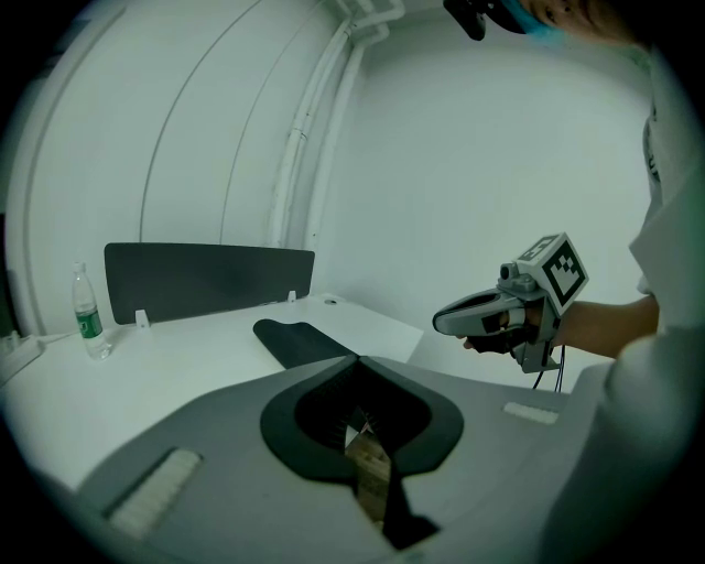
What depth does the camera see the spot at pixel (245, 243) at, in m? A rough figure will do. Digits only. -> 0.64
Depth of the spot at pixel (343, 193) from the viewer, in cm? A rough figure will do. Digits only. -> 96
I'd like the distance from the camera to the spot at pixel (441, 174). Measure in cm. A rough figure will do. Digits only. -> 67
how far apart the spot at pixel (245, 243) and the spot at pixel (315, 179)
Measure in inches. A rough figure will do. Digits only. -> 19
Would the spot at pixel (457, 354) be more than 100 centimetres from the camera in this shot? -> No
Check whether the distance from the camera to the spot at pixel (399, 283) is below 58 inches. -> Yes
